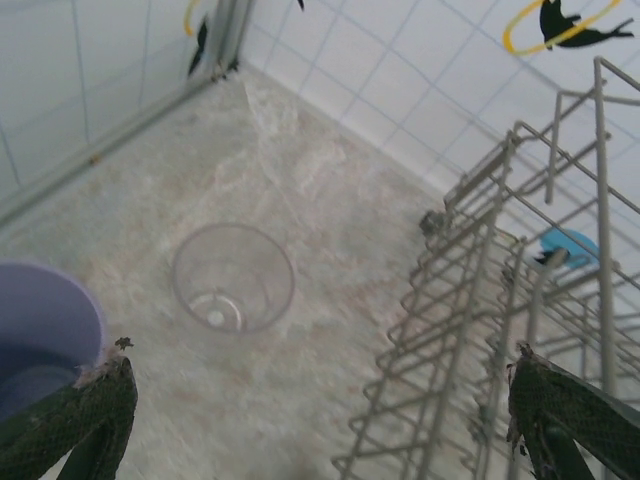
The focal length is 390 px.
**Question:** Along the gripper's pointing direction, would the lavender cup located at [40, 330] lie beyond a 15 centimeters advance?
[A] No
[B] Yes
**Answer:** [A] No

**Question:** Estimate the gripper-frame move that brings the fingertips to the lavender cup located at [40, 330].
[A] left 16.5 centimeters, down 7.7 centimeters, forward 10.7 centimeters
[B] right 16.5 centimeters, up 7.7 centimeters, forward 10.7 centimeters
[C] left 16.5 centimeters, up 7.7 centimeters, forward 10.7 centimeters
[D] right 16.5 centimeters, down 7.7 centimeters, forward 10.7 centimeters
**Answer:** [A] left 16.5 centimeters, down 7.7 centimeters, forward 10.7 centimeters

